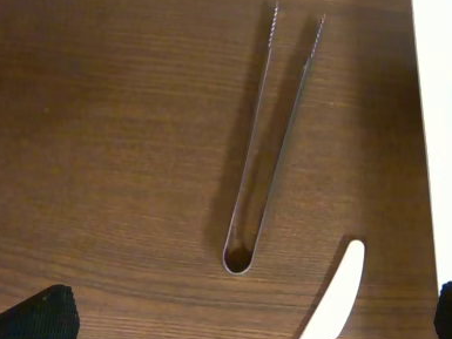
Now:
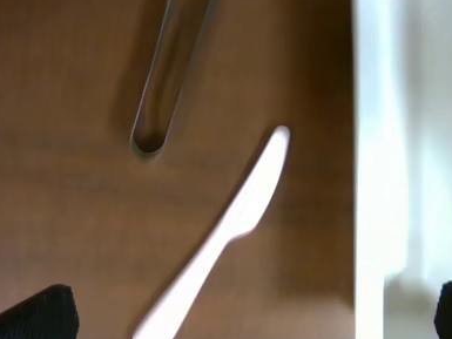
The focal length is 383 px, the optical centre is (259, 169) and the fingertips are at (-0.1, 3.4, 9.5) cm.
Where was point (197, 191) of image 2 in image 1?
[283, 300]
